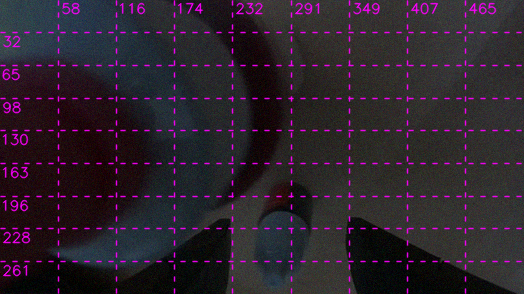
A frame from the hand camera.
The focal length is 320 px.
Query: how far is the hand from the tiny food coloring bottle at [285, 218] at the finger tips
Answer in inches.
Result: 0.3 in
